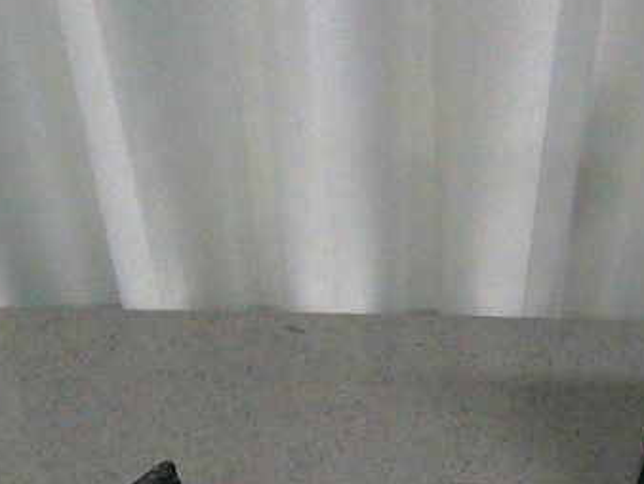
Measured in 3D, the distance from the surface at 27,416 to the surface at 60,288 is 18.2 cm.
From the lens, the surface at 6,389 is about 54.3 cm away.
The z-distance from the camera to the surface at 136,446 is 48.2 cm.
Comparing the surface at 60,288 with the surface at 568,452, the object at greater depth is the surface at 60,288.
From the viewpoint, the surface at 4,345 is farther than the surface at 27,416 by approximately 7.9 cm.
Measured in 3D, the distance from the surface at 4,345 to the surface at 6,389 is 6.0 cm.
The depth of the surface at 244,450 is 47.3 cm.
